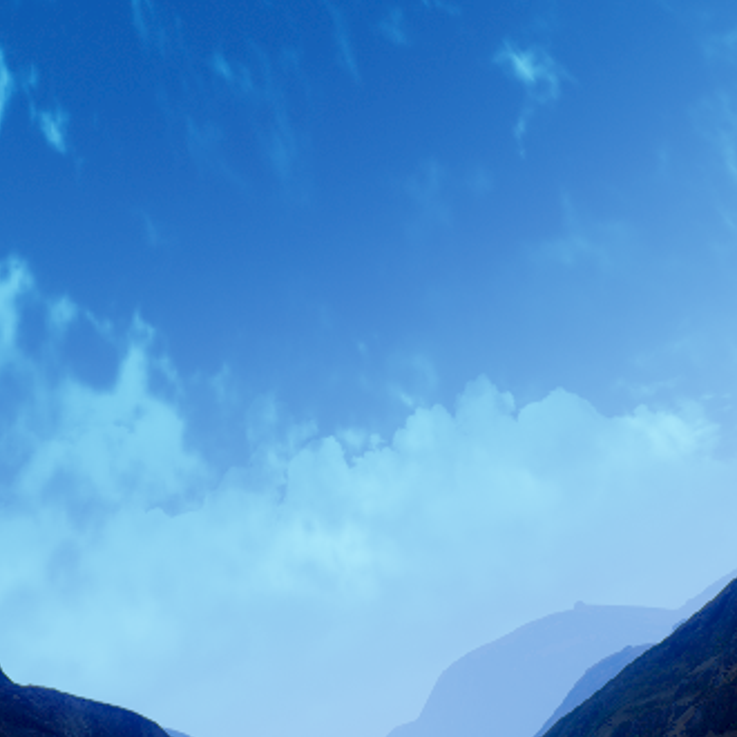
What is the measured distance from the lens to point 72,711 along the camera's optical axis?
34.3 m

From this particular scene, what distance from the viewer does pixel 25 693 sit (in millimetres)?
33063

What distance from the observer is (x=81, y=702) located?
37.0 meters

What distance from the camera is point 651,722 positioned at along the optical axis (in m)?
36.2

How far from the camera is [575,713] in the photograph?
5369 cm

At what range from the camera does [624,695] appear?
46782 millimetres

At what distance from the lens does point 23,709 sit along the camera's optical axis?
3016cm

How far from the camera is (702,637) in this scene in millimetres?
46669

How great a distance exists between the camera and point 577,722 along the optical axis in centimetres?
4957

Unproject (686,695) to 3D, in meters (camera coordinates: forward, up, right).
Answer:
(35.21, -15.22, 14.88)
